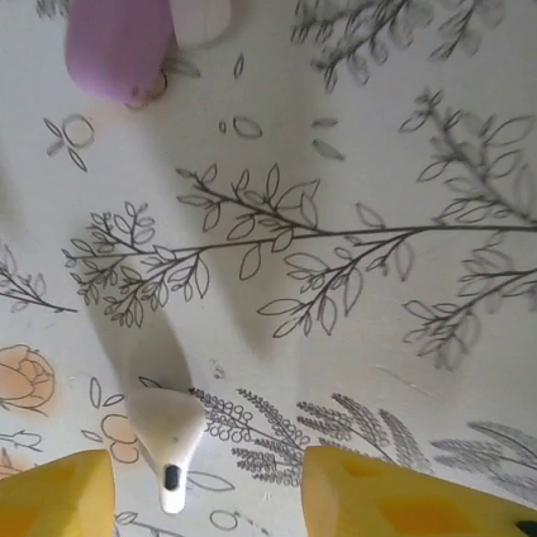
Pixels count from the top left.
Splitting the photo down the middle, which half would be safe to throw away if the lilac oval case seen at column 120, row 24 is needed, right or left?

right

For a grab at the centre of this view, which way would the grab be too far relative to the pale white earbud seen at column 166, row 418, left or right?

right

